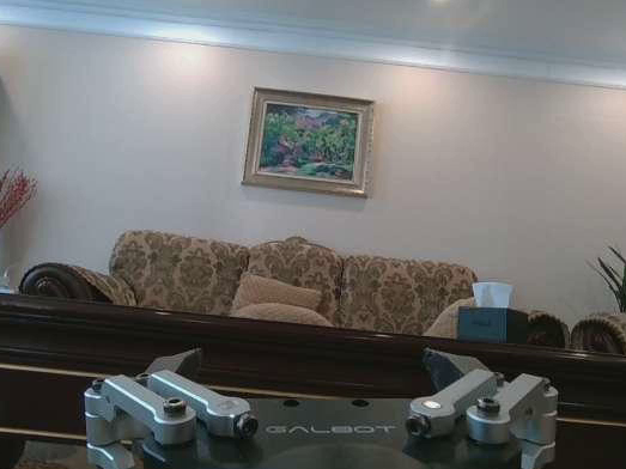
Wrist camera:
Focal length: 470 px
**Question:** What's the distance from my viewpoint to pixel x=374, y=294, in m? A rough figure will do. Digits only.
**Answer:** 2.54

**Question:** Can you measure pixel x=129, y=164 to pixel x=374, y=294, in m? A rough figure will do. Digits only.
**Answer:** 1.72

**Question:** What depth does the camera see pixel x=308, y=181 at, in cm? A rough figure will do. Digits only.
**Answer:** 300

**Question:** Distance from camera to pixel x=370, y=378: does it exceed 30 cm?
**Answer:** Yes

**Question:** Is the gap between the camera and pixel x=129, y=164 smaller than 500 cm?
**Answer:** Yes

